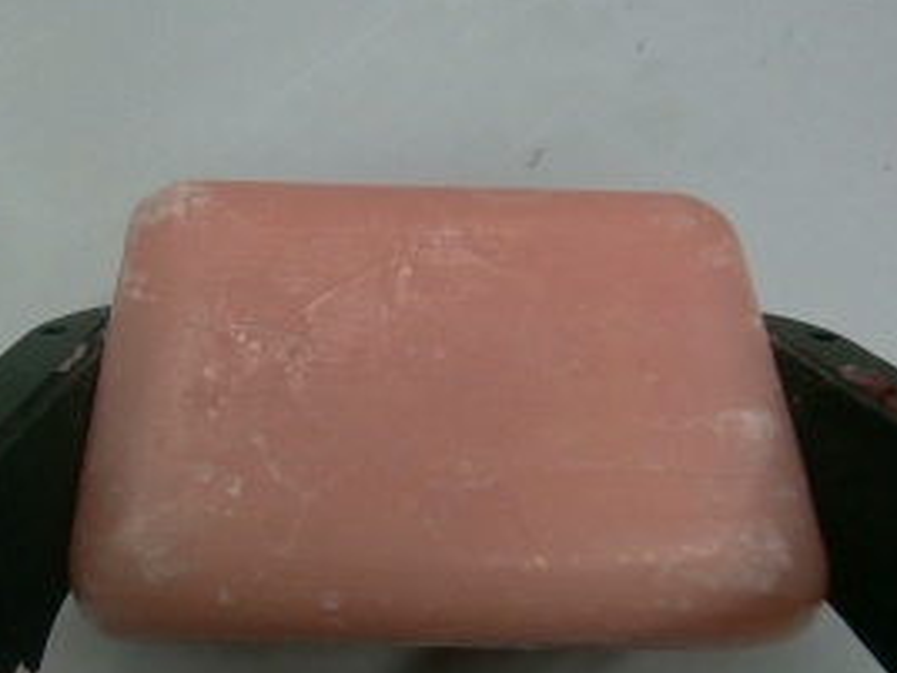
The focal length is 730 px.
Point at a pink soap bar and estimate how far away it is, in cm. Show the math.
Position in the image: (443, 440)
Endpoints: (98, 407), (787, 424)
Apparent size = sqrt((787 - 98)^2 + (424 - 407)^2) = 689 px
Actual size ≈ 7.1 cm
Distance = focal length * actual size / apparent size = 730 * 7.1 / 689 = 7.5 cm
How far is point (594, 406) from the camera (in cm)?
7.3
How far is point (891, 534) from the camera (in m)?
0.07
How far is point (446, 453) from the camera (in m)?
0.07
